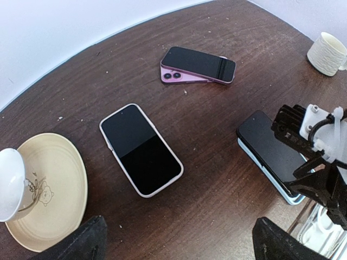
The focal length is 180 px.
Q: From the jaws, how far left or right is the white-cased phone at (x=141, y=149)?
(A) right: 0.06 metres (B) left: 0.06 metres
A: B
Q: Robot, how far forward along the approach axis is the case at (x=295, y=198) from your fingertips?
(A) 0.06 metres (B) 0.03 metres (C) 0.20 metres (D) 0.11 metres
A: D
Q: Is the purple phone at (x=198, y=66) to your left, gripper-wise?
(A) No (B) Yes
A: A
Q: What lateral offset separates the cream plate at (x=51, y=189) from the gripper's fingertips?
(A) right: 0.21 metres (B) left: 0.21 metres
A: B
